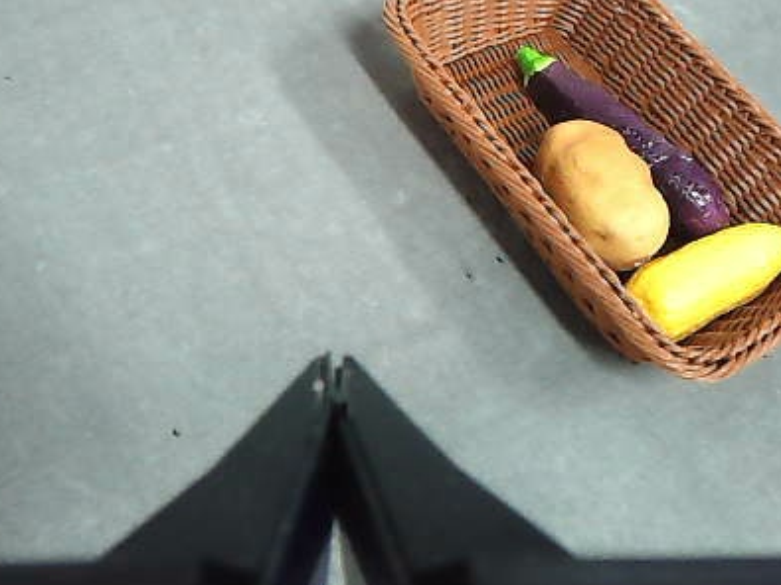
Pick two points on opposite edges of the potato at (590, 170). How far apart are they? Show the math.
Actual size ≈ 9.4 cm
Opposite edges: (554, 124), (654, 252)
Size in the image = √((654 - 554)² + (252 - 124)²) = 162 px
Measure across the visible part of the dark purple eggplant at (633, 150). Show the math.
Actual size ≈ 17.4 cm
Opposite edges: (521, 48), (720, 228)
Size in the image = √((720 - 521)² + (228 - 48)²) = 268 px
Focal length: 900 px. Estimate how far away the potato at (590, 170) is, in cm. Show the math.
Distance from the camera = focal length · actual size / size in the image = 900 · 9.4 / 162 = 52.2 cm
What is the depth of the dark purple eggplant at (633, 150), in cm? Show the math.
Distance from the camera = focal length · actual size / size in the image = 900 · 17.4 / 268 = 58.4 cm
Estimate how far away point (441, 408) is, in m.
0.470
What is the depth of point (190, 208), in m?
0.508
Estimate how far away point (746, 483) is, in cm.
48.4
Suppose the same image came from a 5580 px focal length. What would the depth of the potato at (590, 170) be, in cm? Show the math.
Distance from the camera = focal length · actual size / size in the image = 5580 · 9.4 / 162 = 323.8 cm
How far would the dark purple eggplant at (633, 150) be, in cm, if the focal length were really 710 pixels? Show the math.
Distance from the camera = focal length · actual size / size in the image = 710 · 17.4 / 268 = 46.1 cm
